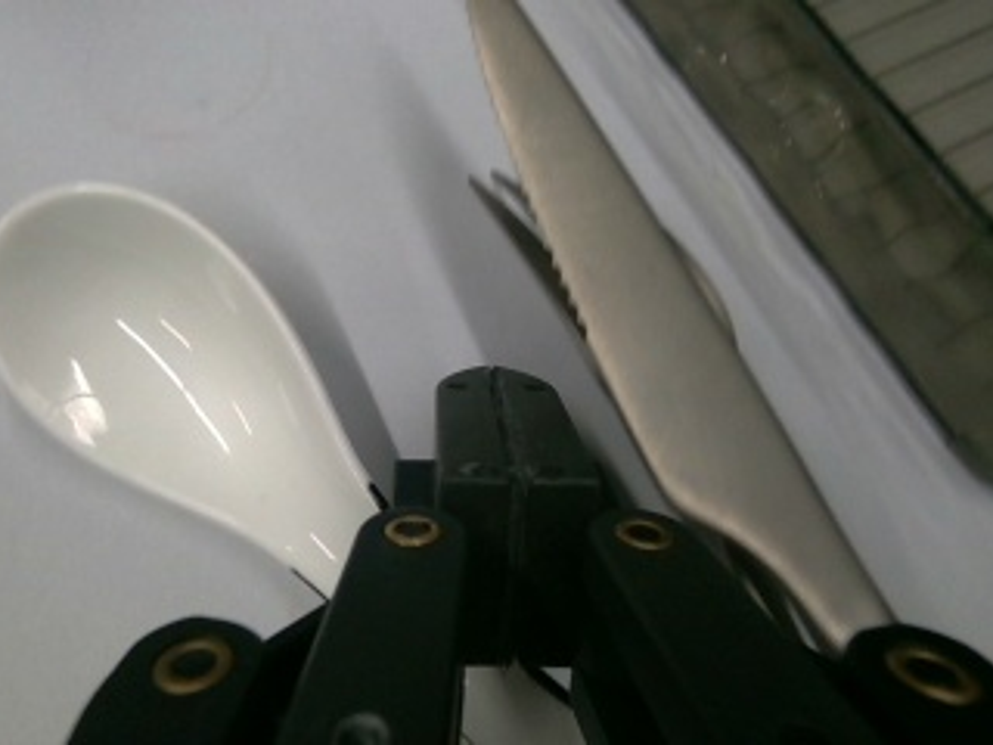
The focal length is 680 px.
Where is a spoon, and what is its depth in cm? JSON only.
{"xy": [150, 358], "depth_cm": 11.5}
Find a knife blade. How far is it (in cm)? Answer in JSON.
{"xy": [693, 408], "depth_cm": 9.3}
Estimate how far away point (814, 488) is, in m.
0.10
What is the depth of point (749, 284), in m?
0.12
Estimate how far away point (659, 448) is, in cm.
9.2
